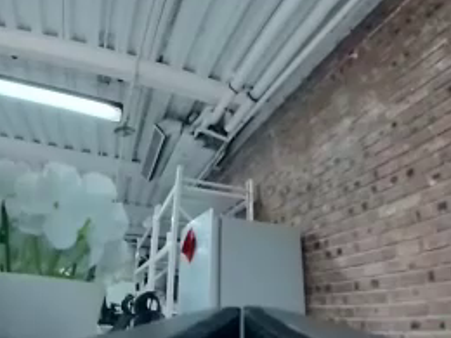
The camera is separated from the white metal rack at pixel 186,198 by 194.3 cm.
